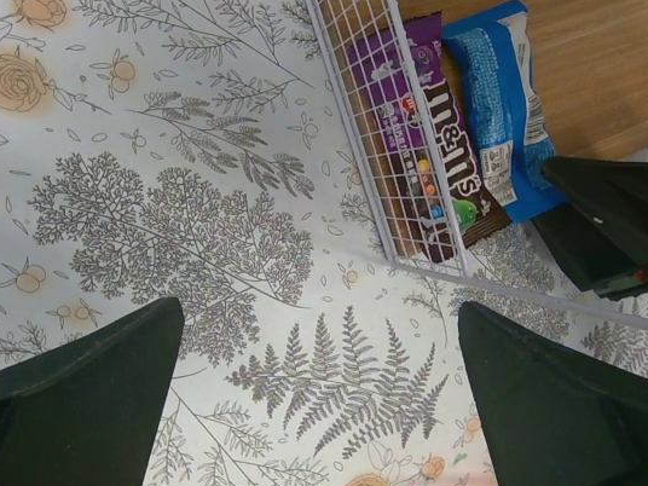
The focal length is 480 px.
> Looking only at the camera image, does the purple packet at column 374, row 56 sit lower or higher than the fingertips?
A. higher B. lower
A. higher
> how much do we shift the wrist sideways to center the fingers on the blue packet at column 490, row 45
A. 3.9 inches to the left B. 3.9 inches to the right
B. 3.9 inches to the right
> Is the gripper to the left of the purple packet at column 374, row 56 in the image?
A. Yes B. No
A. Yes
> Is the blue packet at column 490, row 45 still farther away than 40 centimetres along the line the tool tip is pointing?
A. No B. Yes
A. No
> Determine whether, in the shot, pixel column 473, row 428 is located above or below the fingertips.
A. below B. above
A. below
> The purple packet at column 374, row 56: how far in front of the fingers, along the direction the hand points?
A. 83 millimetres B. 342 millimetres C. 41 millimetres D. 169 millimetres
D. 169 millimetres
